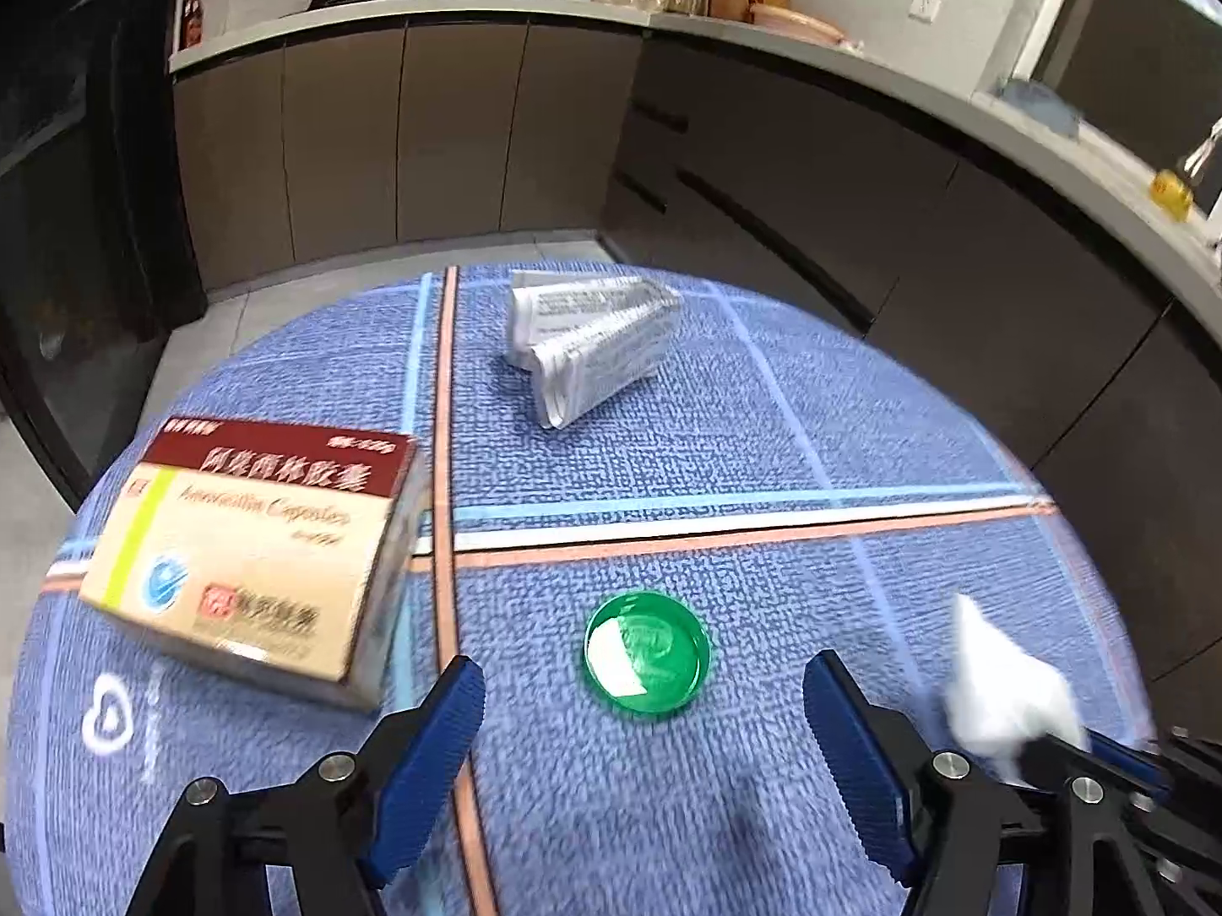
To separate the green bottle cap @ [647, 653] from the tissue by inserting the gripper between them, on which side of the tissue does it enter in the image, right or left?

Left

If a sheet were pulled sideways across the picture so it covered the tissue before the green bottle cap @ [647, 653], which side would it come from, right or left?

Right

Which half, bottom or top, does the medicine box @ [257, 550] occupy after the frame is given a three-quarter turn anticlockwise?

Top

